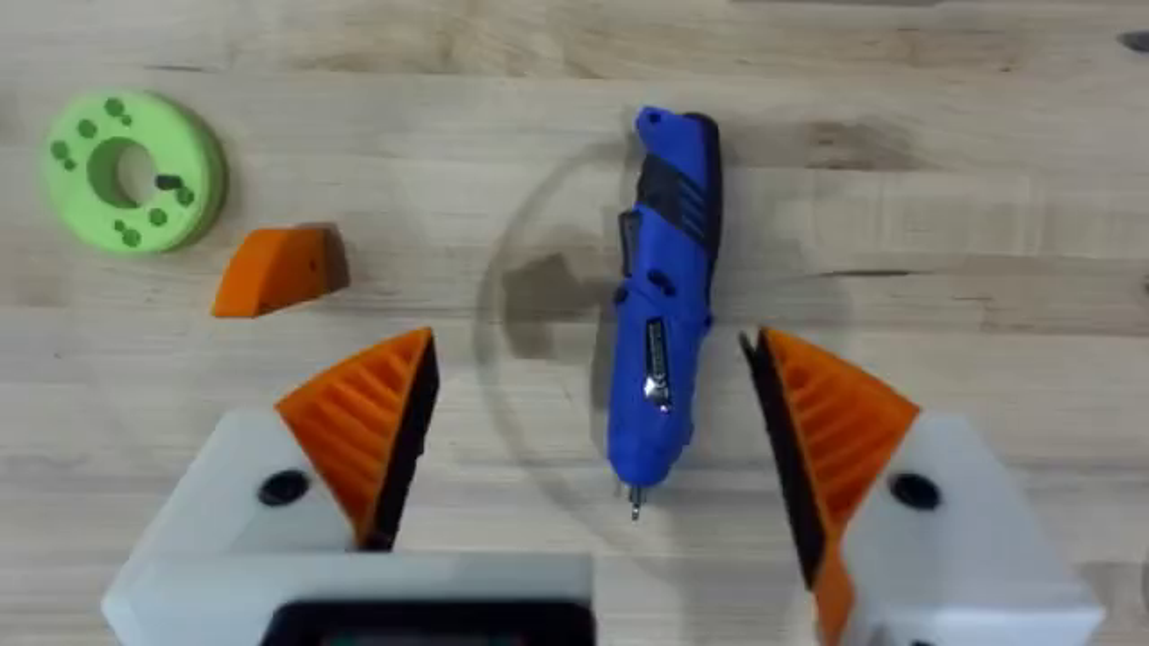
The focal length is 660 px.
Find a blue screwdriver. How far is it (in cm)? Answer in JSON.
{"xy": [663, 295], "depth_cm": 34.2}
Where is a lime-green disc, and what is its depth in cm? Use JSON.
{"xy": [133, 171], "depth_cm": 37.1}
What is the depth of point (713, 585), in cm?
40.8
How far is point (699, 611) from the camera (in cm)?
41.0
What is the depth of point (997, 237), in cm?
37.7
